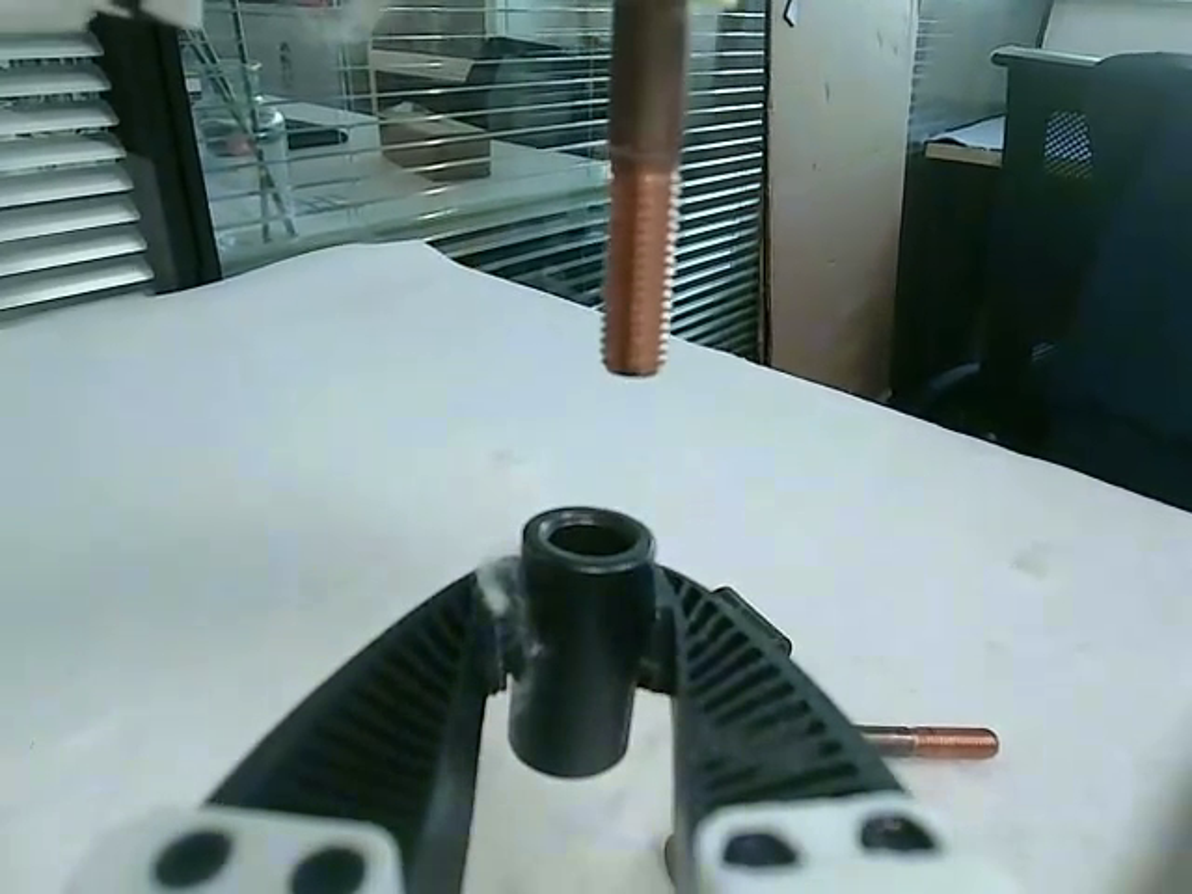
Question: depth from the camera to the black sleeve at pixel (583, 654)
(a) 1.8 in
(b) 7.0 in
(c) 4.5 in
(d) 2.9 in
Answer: (c)

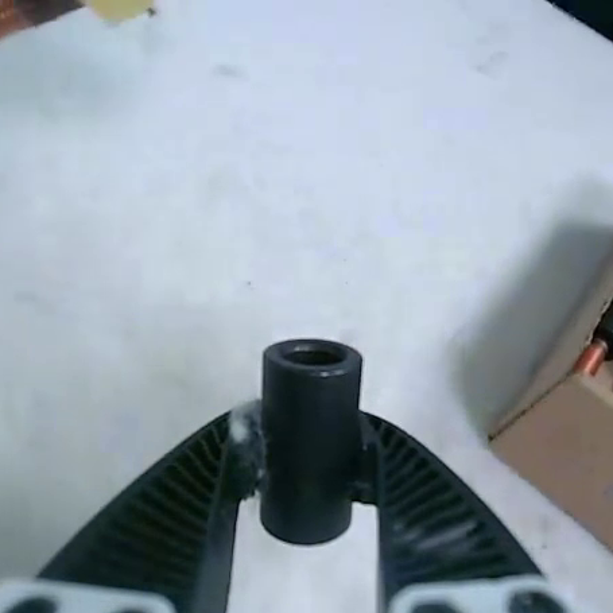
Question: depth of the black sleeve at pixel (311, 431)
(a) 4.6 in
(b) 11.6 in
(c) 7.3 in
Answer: (a)

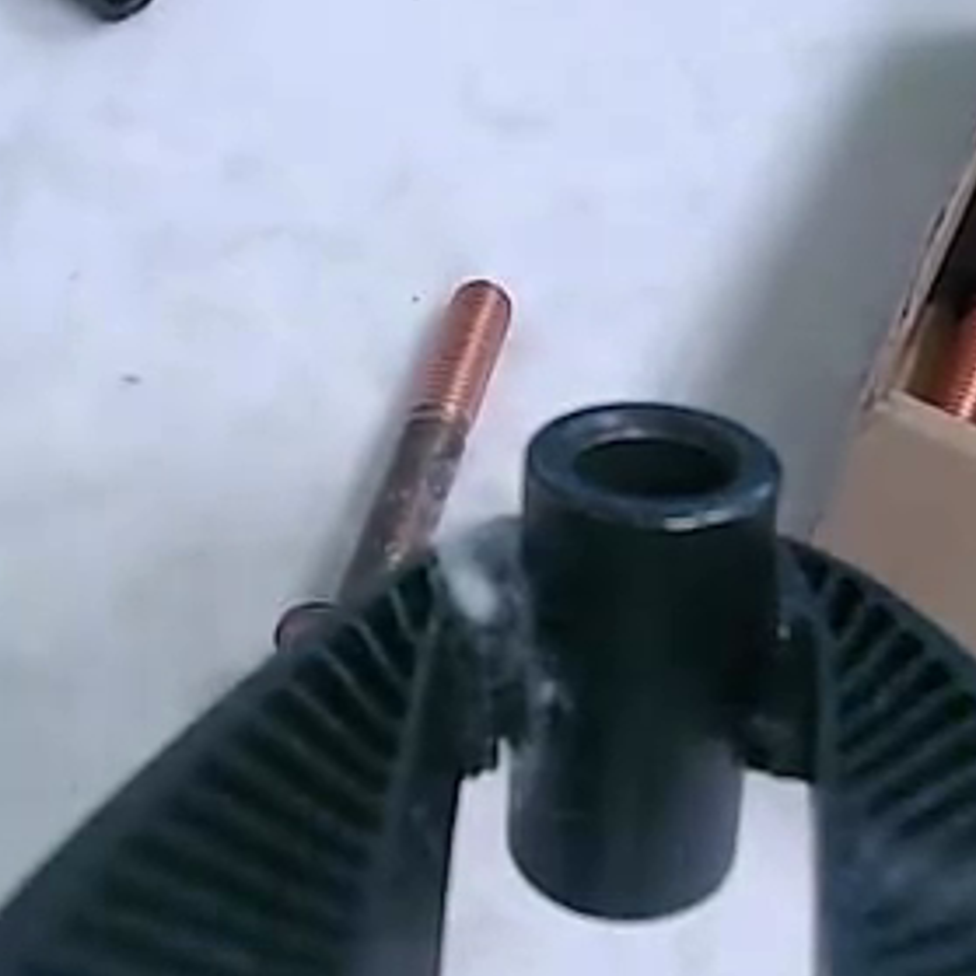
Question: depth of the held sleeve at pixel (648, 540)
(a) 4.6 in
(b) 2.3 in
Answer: (a)

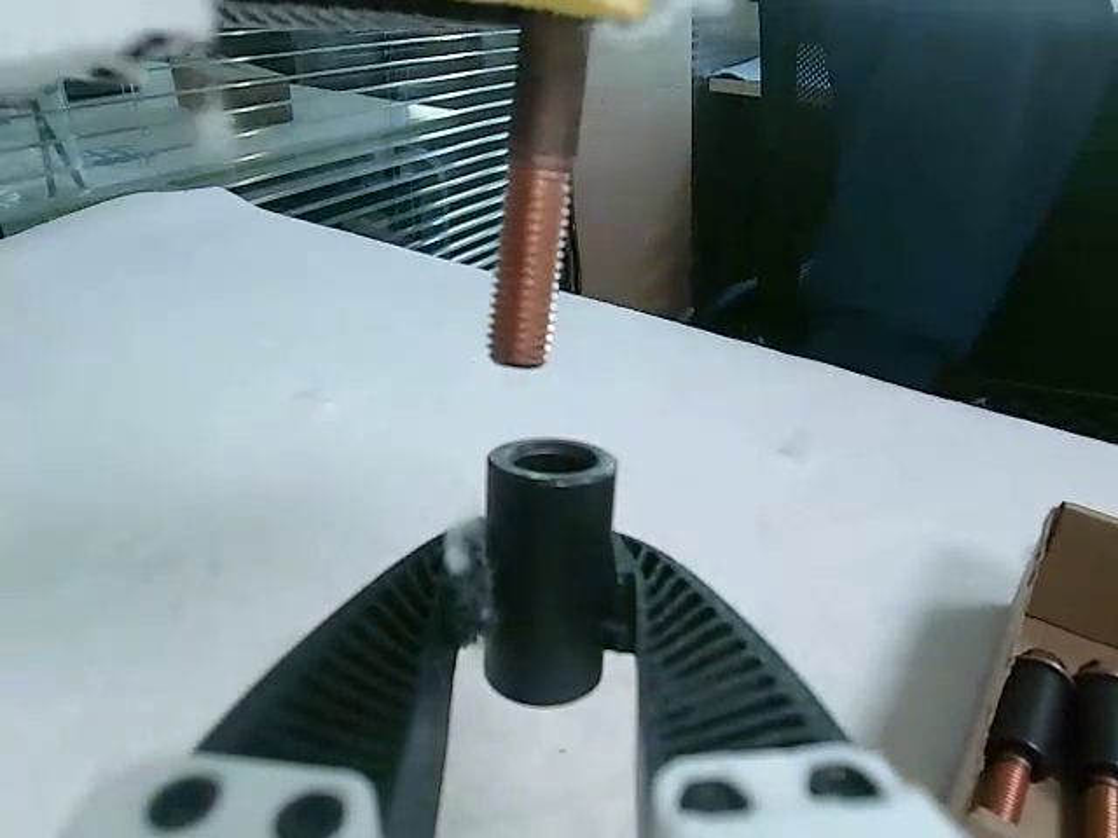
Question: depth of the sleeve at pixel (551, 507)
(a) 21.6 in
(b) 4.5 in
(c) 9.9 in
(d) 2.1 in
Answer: (b)

